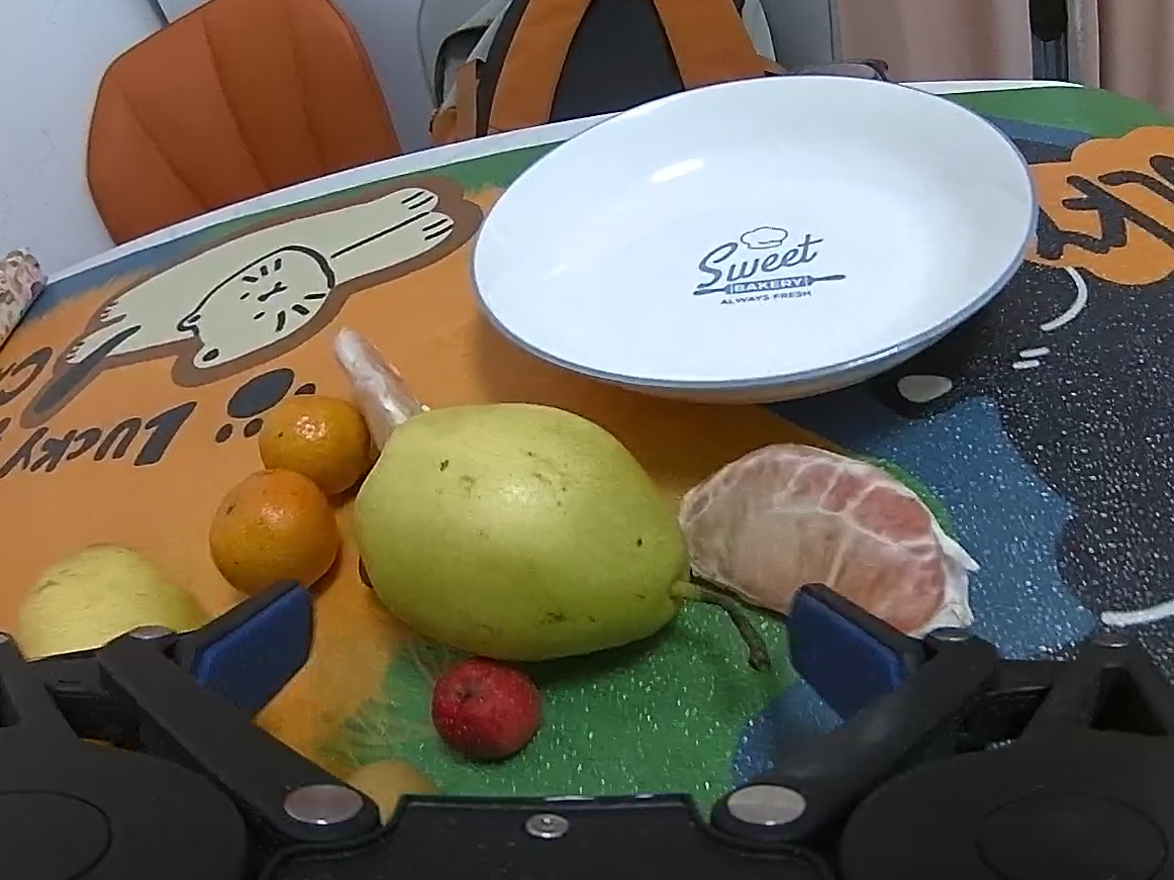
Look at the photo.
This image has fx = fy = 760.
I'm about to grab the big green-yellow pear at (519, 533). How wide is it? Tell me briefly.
Something like 77 millimeters.

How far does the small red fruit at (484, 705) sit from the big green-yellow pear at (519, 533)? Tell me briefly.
Around 45 millimeters.

